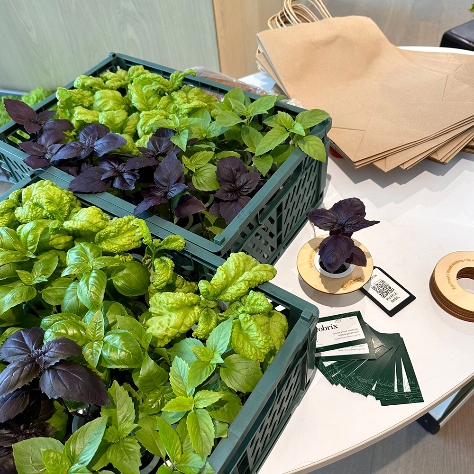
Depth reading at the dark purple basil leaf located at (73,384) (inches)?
28.0

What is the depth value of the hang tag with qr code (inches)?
37.3

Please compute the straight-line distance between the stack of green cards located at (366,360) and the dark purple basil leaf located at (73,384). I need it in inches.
15.6

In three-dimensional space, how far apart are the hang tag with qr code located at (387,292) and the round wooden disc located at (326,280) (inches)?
3.7

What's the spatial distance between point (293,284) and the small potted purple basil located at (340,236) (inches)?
5.9

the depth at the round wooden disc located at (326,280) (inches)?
36.6

